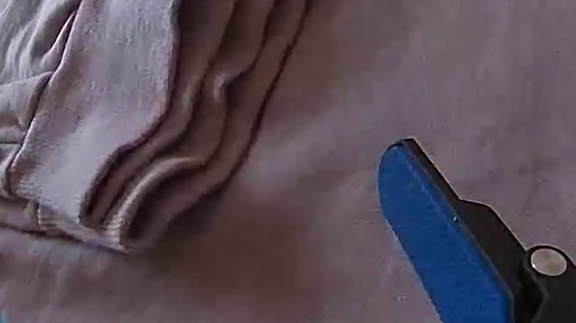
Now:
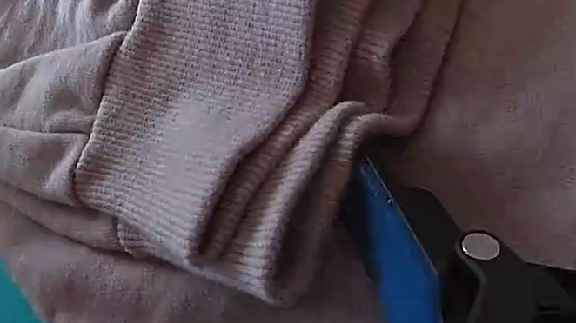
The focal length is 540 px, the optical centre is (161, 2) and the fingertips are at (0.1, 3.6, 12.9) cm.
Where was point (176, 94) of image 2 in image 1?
[84, 115]
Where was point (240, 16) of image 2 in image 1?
[129, 60]
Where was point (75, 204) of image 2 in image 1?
[8, 196]
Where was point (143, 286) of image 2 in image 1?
[51, 256]
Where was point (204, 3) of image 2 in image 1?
[107, 52]
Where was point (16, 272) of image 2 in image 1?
out of view
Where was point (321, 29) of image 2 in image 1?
[180, 71]
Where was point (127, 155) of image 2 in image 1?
[47, 159]
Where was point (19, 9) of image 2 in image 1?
out of view
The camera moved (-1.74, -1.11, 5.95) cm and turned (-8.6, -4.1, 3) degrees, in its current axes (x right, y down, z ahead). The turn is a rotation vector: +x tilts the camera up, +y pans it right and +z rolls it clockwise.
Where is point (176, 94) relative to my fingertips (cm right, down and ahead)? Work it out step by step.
Same point in image 1: (84, 115)
Lens distortion: small
Corrected for the turn = (84, 115) rotated by (8.6, 4.1, -3) degrees = (128, 35)
Shift in y = 35 - 94 = -59 px
Pixels from centre = 35 - 2 = 33 px
Depth = (focal length * move down - pixels from centre * move ahead) / shift = (540 * (-1.11) - 33 * 5.95) / (-59) = (-599.4 - 196.35) / (-59) = -795.75 / (-59) = 13.5 cm
Right of the camera = (x - centre x) * depth / focal length = (176 - 161) * 13.5 / 540 = 0.4 cm
Down from the camera = (y - centre y) * depth / focal length = (94 - 2) * 13.5 / 540 = 2.3 cm
From the fingertips = (right, down, depth) - fingertips = (0.4, 2.3, 13.5) - (0.1, 3.6, 12.9) = (0.3, -1.3, 0.6) cm
Between the fingers? maybe
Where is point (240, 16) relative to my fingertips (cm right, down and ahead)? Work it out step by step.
Same point in image 1: (129, 60)
Lens distortion: small
Corrected for the turn = (129, 60) rotated by (8.6, 4.1, -3) degrees = (169, -21)
Shift in x = 169 - 240 = -71 px
Pixels from centre = 169 - 161 = 8 px
Depth = (focal length * move right - pixels from centre * move ahead) / shift = (540 * (-1.74) - 8 * 5.95) / (-71) = (-939.6 - 47.6) / (-71) = -987.2 / (-71) = 13.9 cm
Right of the camera = (x - centre x) * depth / focal length = (240 - 161) * 13.9 / 540 = 2.0 cm
Down from the camera = (y - centre y) * depth / focal length = (16 - 2) * 13.9 / 540 = 0.4 cm
From the fingertips = (right, down, depth) - fingertips = (2.0, 0.4, 13.9) - (0.1, 3.6, 12.9) = (1.9, -3.2, 1.0) cm
Between the fingers? no
